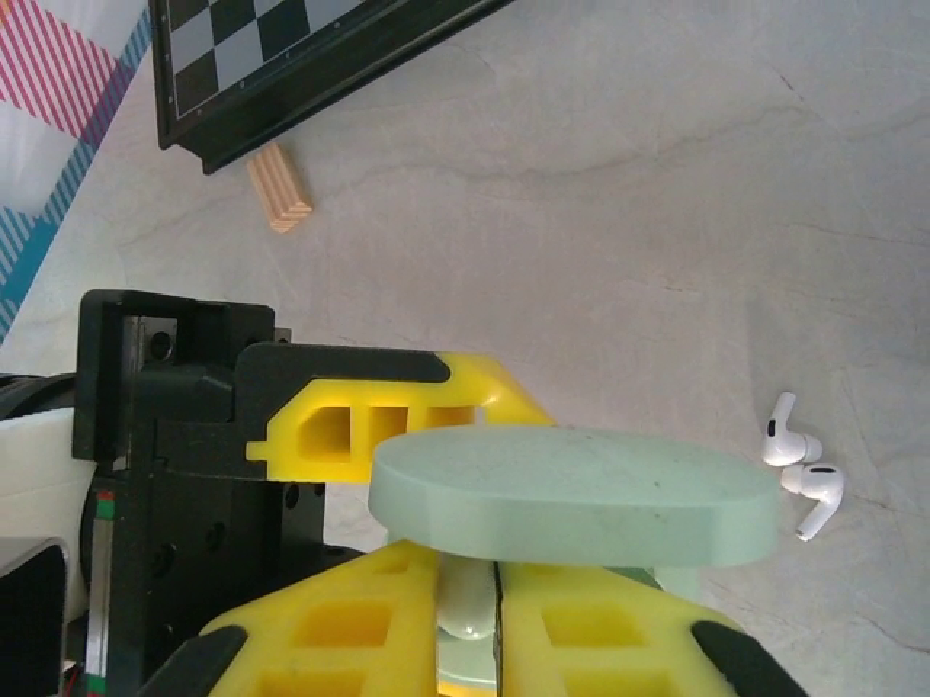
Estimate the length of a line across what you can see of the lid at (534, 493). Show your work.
Real size: about 5.3 cm
Endpoints: (370, 484), (778, 508)
Size in pixels = sqrt((778 - 370)^2 + (508 - 484)^2) = 409 px
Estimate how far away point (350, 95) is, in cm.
39.7
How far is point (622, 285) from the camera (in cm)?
29.3
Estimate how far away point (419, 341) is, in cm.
33.6
